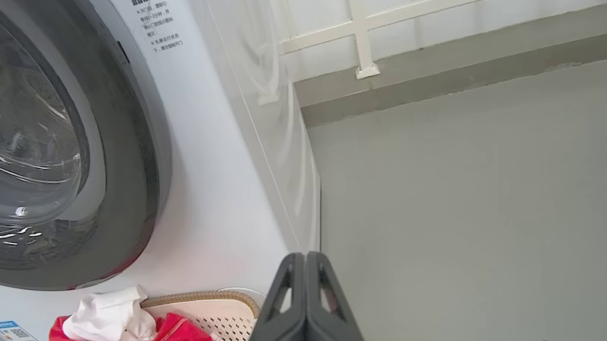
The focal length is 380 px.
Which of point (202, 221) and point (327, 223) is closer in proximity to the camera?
point (202, 221)

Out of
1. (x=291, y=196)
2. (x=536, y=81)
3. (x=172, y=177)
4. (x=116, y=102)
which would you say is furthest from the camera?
(x=536, y=81)

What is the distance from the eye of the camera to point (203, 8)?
388mm

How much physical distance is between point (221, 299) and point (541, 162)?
72.5cm

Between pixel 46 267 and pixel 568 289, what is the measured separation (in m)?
0.755

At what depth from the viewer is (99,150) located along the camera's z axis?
393 millimetres

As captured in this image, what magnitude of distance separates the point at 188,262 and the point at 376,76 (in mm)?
1005

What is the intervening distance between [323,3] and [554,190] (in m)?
0.936

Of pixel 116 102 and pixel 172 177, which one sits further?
pixel 172 177

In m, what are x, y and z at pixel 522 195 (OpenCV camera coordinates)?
(0.432, 0.051, 0.747)

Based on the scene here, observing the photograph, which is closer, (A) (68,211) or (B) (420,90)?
(A) (68,211)

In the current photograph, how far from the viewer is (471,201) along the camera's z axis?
77.4 cm

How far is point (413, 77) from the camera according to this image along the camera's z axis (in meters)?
1.232

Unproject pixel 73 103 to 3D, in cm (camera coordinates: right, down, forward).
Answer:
(-22.6, -6.6, 37.2)

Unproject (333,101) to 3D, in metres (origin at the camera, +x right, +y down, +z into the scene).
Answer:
(0.094, -0.219, 1.266)

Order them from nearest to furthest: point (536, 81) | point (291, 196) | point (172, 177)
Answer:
point (172, 177) < point (291, 196) < point (536, 81)

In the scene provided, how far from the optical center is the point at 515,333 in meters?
0.504

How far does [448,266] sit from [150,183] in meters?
0.507

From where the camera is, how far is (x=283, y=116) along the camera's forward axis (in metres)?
0.678

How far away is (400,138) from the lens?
1.078m

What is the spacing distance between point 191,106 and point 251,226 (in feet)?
0.545

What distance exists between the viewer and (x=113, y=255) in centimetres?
46.0

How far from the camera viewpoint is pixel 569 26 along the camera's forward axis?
1.230 meters
